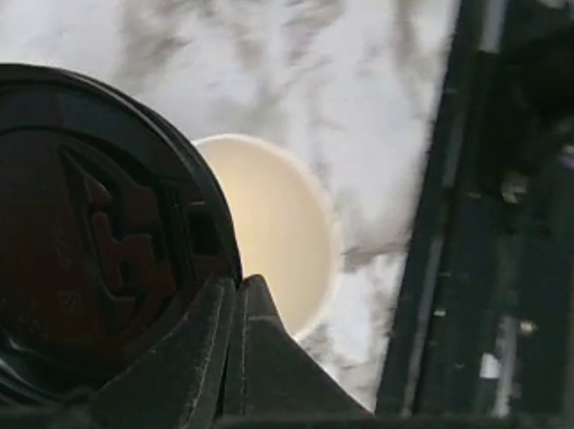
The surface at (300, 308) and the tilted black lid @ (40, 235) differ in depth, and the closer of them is the tilted black lid @ (40, 235).
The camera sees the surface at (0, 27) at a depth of 34.6 cm.
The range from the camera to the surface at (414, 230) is 46.4 cm.
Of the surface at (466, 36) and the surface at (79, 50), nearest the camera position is the surface at (79, 50).
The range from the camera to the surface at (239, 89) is 41.2 cm.
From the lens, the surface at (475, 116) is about 51.3 cm away.
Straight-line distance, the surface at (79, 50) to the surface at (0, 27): 4.0 cm.
